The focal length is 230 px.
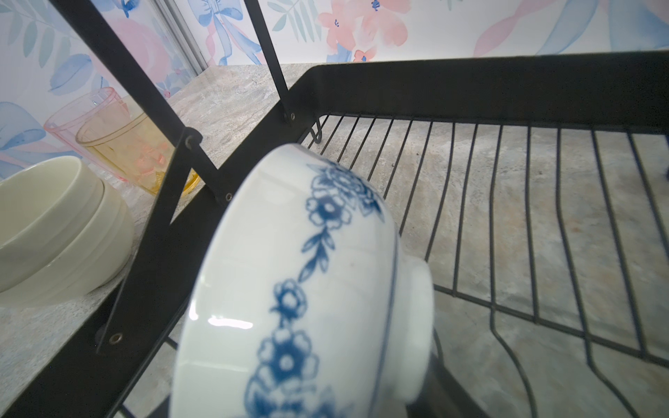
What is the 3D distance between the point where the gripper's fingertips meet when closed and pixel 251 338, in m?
0.055

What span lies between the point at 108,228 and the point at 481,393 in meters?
0.281

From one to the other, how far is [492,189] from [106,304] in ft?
0.859

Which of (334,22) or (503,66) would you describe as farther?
(334,22)

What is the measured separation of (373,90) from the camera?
0.219 m

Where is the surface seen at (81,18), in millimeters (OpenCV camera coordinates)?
(-88, -67, 88)

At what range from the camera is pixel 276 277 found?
5.1 centimetres

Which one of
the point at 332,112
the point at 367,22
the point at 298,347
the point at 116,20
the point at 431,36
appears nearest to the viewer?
the point at 298,347

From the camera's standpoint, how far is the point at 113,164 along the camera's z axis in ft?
0.725

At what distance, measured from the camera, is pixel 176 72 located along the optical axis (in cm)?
56.0

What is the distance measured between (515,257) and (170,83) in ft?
2.276

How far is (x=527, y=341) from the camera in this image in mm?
127

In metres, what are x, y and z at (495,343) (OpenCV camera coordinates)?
(0.100, 0.070, 0.130)

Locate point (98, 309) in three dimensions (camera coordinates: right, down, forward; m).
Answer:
(-0.113, 0.049, 0.121)

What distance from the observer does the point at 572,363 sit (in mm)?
118

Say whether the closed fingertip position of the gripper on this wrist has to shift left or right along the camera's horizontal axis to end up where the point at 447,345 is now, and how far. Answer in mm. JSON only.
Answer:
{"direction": "right", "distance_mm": 77}

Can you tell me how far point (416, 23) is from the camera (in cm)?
33.2

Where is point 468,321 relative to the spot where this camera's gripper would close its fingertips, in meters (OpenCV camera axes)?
(0.091, 0.012, 0.044)

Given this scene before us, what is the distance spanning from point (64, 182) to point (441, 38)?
0.467 metres

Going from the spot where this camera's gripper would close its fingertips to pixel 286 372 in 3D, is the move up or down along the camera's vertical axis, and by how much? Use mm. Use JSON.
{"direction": "up", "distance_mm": 20}

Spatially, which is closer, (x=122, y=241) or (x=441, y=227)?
(x=441, y=227)

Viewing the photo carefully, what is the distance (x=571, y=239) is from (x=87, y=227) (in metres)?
0.343

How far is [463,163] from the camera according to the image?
8.02 inches

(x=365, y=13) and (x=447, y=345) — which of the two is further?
(x=365, y=13)

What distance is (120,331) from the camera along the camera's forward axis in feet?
0.415

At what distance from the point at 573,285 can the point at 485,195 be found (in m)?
0.070

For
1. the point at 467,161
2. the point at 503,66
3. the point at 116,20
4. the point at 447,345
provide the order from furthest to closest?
1. the point at 116,20
2. the point at 467,161
3. the point at 503,66
4. the point at 447,345
